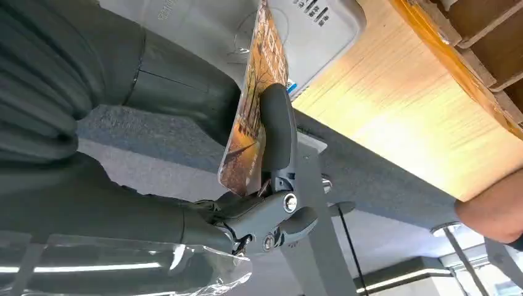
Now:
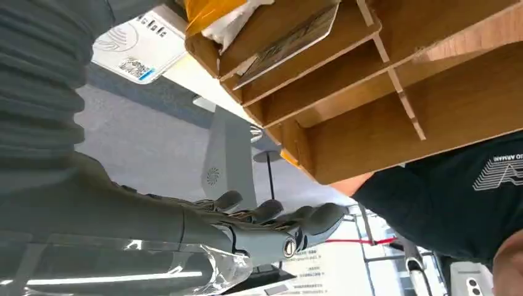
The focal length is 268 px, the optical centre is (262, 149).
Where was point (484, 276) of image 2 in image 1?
out of view
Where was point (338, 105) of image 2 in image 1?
out of view
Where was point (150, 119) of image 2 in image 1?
[218, 186]
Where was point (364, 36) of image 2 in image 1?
out of view
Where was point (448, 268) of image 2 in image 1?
out of view
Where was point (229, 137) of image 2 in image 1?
[303, 191]
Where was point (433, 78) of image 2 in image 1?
out of view
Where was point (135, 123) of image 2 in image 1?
[204, 192]
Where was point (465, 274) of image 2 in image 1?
out of view
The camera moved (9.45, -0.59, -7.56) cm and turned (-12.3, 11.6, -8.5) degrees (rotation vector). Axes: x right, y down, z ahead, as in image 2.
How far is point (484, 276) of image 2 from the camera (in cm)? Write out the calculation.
Match in image 1: out of view, so can't triangulate
Depth ≈ 136.2 cm
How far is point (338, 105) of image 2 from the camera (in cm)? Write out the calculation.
Match in image 1: out of view, so can't triangulate
Depth ≈ 24.6 cm
